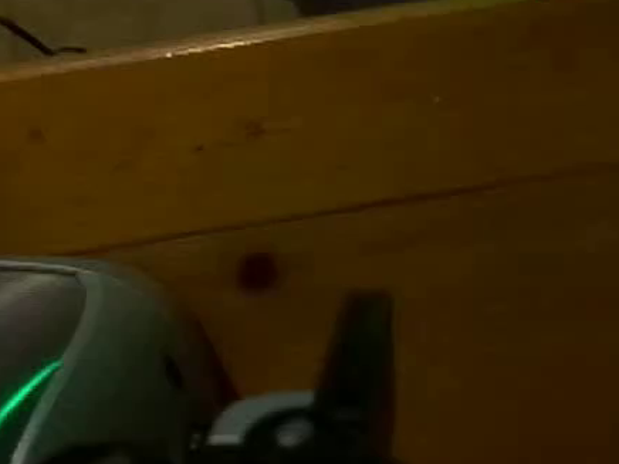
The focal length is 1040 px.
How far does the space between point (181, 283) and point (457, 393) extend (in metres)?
0.14

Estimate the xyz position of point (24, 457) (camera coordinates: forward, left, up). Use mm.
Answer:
(346, 87, -70)

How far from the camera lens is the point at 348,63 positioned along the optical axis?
18.41 inches

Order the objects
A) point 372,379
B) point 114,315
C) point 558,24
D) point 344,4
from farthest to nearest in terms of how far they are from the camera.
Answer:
point 344,4 > point 558,24 > point 114,315 > point 372,379

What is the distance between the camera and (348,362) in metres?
0.14

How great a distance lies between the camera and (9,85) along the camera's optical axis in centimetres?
49.0

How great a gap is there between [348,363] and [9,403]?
0.25 metres

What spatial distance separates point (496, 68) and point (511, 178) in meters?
0.05

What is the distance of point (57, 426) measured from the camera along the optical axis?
0.36 meters

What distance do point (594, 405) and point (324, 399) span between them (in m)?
0.37

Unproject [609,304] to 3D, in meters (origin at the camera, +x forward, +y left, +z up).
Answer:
(0.465, -0.138, -0.034)

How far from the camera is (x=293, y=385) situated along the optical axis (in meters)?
0.49

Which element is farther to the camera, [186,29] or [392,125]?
[186,29]

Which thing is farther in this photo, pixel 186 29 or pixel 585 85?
pixel 186 29

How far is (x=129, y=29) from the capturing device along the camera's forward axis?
57.65 inches

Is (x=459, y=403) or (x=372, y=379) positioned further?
(x=459, y=403)

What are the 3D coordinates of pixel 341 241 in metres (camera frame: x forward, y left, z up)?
(0.479, -0.015, -0.004)

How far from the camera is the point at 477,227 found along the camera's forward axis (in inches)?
18.52

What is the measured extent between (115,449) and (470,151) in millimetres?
366

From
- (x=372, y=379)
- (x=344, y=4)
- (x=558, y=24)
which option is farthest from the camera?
(x=344, y=4)

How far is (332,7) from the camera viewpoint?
140.3 cm

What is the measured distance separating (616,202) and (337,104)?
0.13m

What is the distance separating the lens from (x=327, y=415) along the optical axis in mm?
125
